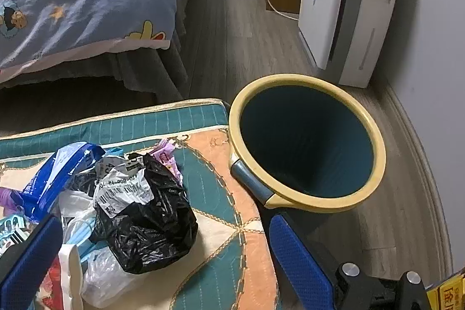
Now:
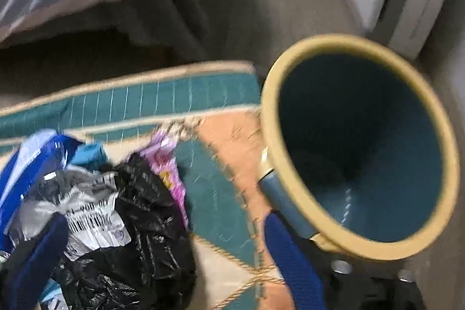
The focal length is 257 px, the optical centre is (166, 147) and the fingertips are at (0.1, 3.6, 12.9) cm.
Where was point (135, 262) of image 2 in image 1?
[157, 213]
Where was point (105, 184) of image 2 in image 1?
[137, 162]
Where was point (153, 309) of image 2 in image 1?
[171, 246]
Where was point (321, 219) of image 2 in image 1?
[276, 184]
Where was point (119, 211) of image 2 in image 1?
[147, 178]
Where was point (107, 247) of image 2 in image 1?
[138, 203]
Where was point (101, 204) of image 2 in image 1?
[131, 178]
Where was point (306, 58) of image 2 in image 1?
[262, 89]
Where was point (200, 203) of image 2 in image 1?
[192, 187]
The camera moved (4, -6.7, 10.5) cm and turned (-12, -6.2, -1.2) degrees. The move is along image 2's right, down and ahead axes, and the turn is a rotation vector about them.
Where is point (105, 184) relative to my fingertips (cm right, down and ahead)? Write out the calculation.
Same point in image 1: (137, 162)
Lens distortion: small
Without the rotation = (137, 162) rotated by (12, 6.2, 1.2) degrees = (165, 108)
Shift in y = 108 - 184 = -76 px
Pixels from centre = 108 - 147 = -39 px
Depth = (focal length × move down - pixels from centre × move ahead) / shift = (257 × (-6.7) - (-39) × 10.5) / (-76) = (-1721.9 - (-409.5)) / (-76) = -1312.4 / (-76) = 17.3 cm
Right of the camera ≈ -4.2 cm
Down from the camera ≈ 2.6 cm
From the fingertips = (right, down, depth) - fingertips = (-4.2, 2.6, 17.3) - (0.1, 3.6, 12.9) = (-4.3, -1.0, 4.4) cm
Is that point where the fingertips would close? no
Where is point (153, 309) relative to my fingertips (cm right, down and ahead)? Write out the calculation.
Same point in image 1: (171, 246)
Lens distortion: too large to triangulate
Estimated depth ≈ 15.1 cm
Right of the camera ≈ -0.9 cm
Down from the camera ≈ 11.2 cm
From the fingertips = (right, down, depth) - fingertips = (-0.9, 11.2, 15.1) - (0.1, 3.6, 12.9) = (-1.0, 7.6, 2.2) cm
Is that point where the fingertips would close? no
